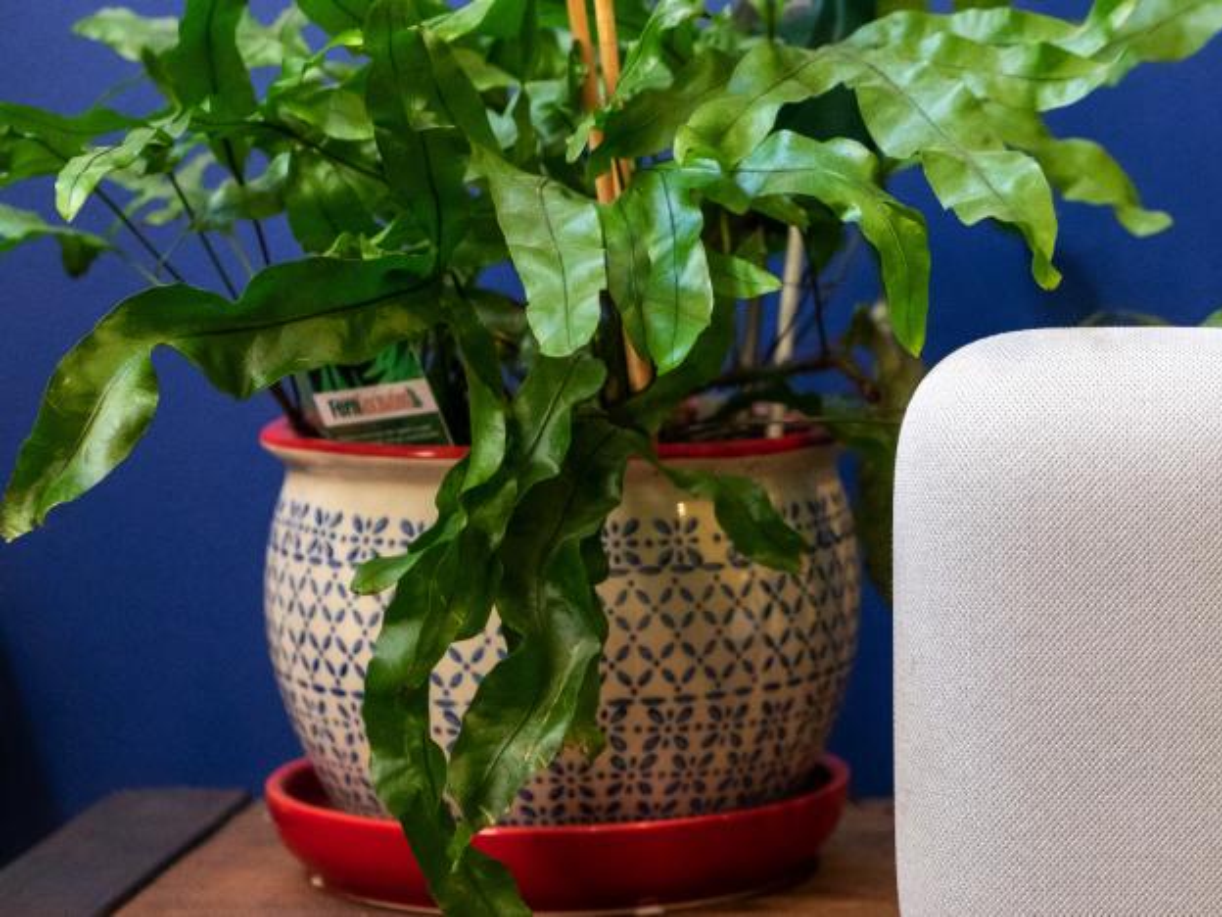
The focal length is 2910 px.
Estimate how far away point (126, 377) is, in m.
0.768
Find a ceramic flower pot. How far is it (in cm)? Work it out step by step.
Location: (666, 647)
Edges: (267, 594), (848, 659)
Size in the image = √((848 − 267)² + (659 − 594)²) = 585 px
Real size ≈ 17.4 cm
Depth = focal length × real size ÷ size in the image = 2910 × 17.4 ÷ 585 = 86.6 cm
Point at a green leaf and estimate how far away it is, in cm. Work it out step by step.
Location: (543, 631)
Edges: (484, 823), (602, 424)
Size in the image = √((602 − 484)² + (823 − 424)²) = 416 px
Real size ≈ 11.3 cm
Depth = focal length × real size ÷ size in the image = 2910 × 11.3 ÷ 416 = 79.0 cm
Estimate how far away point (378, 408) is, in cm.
88.3
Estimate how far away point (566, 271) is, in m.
0.767
